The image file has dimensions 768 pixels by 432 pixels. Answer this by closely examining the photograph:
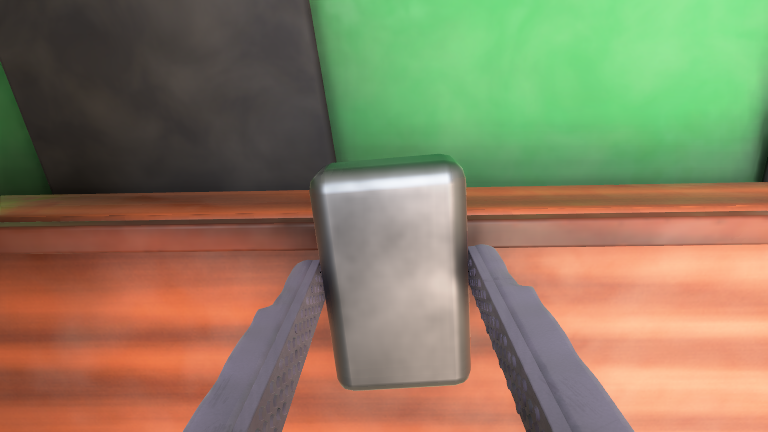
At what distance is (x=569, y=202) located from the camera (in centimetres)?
19.6

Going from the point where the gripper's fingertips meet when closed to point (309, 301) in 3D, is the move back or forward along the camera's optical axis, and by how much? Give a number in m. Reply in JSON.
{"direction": "back", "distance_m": 0.028}

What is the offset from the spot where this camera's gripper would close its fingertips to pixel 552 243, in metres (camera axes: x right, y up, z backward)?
(0.072, 0.010, -0.015)

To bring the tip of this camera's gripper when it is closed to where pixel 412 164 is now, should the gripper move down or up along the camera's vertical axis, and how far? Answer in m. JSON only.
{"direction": "up", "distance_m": 0.042}

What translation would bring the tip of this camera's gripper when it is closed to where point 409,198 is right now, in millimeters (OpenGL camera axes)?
(5, 29, 21)

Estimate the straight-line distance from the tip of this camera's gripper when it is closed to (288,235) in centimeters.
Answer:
5.3

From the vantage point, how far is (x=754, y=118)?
238 mm

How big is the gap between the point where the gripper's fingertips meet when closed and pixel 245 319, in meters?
0.093

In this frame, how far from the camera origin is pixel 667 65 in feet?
0.755

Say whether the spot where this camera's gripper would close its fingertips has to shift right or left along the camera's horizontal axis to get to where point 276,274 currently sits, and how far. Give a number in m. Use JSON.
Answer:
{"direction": "left", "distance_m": 0.059}

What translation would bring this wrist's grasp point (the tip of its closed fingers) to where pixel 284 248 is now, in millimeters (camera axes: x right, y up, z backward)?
(-51, 8, -19)

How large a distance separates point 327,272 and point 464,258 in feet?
0.176

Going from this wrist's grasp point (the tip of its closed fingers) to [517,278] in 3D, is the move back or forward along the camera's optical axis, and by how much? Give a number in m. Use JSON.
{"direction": "forward", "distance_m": 0.031}

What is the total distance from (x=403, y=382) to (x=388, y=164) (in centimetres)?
9.3

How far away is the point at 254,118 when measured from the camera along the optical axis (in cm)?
23.0

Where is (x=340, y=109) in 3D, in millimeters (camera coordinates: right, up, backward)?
(-26, 65, -242)

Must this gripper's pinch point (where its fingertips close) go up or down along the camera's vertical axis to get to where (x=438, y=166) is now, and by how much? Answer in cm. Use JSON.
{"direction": "up", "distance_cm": 4.1}

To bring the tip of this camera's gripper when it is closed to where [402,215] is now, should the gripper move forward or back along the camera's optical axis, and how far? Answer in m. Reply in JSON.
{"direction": "back", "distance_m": 0.019}

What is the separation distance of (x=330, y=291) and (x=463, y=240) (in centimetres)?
5.6

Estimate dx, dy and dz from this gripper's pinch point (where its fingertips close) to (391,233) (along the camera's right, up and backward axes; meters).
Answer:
(-0.002, 0.016, 0.017)
